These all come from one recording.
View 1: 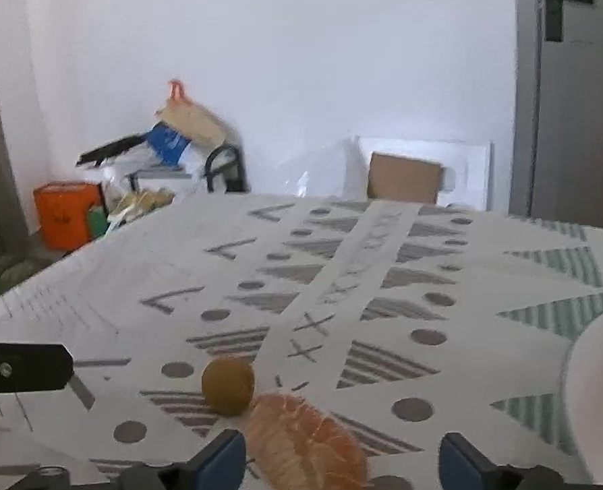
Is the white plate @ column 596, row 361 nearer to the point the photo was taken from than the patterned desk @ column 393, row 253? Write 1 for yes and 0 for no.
1
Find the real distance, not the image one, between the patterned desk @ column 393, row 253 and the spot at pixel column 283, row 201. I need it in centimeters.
16.9 centimetres
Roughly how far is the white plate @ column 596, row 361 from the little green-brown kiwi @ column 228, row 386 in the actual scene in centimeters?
16.5 centimetres
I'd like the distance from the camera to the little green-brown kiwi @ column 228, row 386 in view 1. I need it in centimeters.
22.3 centimetres
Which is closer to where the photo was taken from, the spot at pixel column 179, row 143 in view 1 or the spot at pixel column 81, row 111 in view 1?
The spot at pixel column 179, row 143 in view 1
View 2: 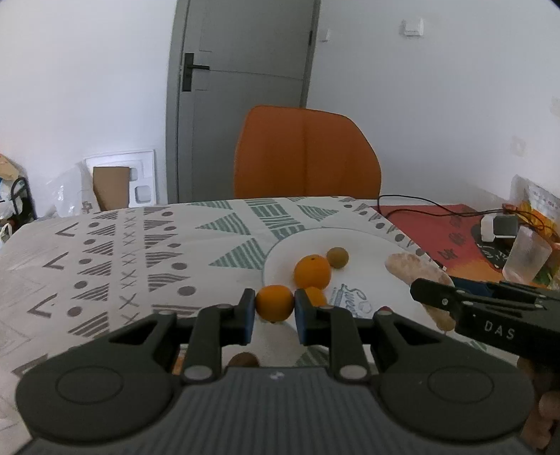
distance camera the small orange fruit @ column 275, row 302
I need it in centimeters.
13.3 centimetres
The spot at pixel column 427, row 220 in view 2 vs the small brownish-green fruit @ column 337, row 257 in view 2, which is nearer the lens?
The small brownish-green fruit @ column 337, row 257 in view 2
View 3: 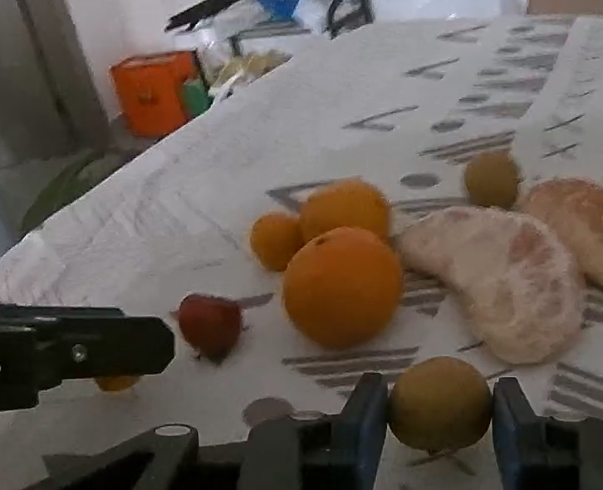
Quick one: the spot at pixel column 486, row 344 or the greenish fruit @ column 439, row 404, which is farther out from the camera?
The spot at pixel column 486, row 344
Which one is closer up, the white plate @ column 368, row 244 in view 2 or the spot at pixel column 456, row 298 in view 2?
The spot at pixel column 456, row 298 in view 2
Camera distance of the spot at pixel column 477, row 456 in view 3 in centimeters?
16.3 centimetres
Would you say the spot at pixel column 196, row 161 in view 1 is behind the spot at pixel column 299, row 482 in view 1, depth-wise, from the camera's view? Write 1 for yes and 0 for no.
1
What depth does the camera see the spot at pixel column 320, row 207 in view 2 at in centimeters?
48.8 centimetres
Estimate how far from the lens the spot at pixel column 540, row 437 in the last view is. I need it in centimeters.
9.4 centimetres
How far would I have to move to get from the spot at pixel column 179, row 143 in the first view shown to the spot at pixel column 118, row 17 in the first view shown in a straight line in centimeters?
73.1 centimetres
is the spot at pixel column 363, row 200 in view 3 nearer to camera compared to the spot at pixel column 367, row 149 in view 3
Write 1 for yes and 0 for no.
1
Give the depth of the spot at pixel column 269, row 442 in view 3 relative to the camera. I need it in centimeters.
9.0 centimetres
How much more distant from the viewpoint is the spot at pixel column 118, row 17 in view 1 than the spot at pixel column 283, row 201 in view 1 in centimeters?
143.3 centimetres
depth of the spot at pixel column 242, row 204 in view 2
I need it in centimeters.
45.4 centimetres
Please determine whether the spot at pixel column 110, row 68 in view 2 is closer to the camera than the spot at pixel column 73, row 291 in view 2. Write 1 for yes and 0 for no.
0
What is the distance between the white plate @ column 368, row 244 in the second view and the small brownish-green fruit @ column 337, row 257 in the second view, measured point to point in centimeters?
5.2 centimetres
